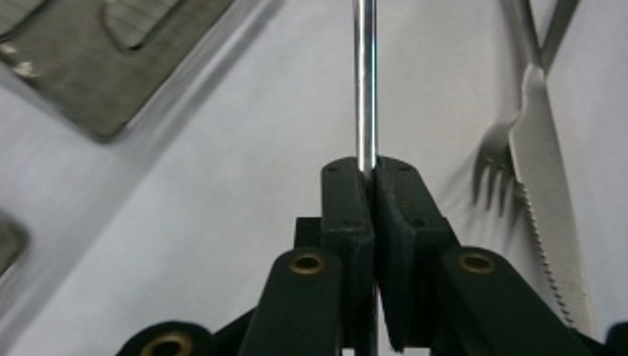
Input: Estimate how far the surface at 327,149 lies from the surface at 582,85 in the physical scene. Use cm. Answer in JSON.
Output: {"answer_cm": 13.1}
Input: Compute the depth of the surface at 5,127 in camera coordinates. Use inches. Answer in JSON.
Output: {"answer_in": 8.4}
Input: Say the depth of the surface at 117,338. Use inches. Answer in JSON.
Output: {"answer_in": 7.0}
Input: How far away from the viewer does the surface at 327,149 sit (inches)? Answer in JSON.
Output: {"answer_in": 8.0}
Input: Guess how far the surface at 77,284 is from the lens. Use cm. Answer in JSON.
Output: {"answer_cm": 18.6}
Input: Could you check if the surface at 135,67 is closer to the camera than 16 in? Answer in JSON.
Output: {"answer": true}
